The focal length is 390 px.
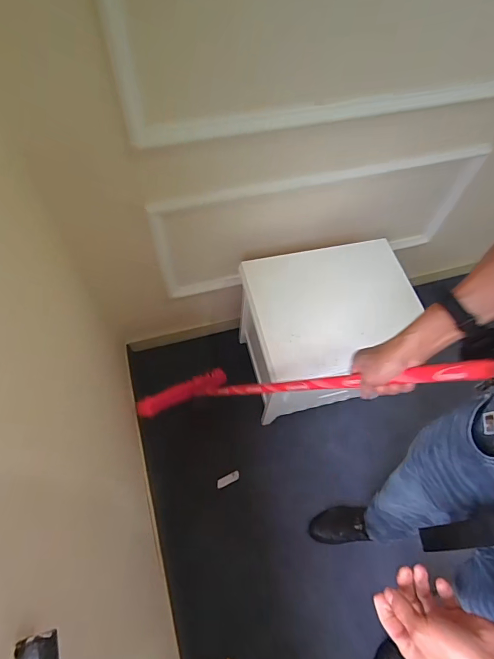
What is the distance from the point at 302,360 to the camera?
100.9 centimetres

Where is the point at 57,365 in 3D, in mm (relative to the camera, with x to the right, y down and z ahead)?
(-553, 105, 1129)

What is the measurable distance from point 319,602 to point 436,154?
4.371 ft

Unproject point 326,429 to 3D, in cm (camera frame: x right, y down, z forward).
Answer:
(27.7, 35.1, 135.7)

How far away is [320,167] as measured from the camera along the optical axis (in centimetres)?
98.6

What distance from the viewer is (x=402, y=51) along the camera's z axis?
2.474 ft

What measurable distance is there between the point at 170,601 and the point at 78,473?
0.443 meters

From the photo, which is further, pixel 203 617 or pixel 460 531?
pixel 203 617

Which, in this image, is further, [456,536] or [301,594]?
[301,594]

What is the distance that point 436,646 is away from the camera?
381 mm

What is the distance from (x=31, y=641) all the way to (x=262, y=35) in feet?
2.807

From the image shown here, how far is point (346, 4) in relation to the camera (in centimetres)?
59.2

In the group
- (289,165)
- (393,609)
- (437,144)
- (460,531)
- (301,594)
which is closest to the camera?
(393,609)

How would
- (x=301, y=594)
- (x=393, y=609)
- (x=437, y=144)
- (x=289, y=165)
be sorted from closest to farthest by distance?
(x=393, y=609) → (x=289, y=165) → (x=437, y=144) → (x=301, y=594)

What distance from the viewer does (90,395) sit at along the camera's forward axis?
1187mm

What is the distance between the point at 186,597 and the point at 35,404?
0.702 meters

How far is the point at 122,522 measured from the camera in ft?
3.678

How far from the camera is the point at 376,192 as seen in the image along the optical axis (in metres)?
1.136

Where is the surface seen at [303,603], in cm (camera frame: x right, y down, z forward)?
(16.7, 81.4, 115.3)

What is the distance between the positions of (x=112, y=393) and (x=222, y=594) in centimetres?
68.4

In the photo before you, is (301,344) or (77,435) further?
(77,435)

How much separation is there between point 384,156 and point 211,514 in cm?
117.6

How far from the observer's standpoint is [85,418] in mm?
1172
